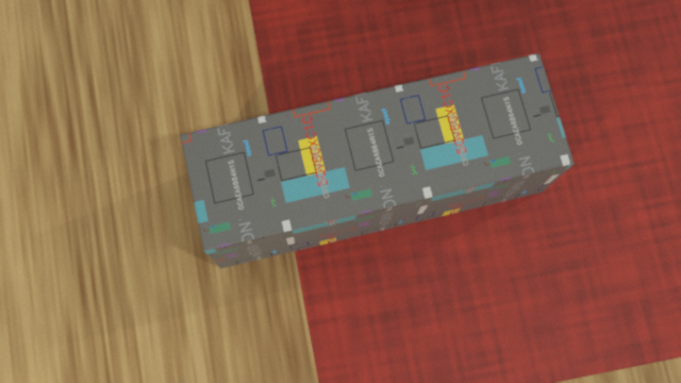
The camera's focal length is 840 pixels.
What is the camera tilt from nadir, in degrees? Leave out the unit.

13

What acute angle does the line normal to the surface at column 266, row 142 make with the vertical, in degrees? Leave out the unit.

0

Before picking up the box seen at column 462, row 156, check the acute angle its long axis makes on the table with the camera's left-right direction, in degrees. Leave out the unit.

14

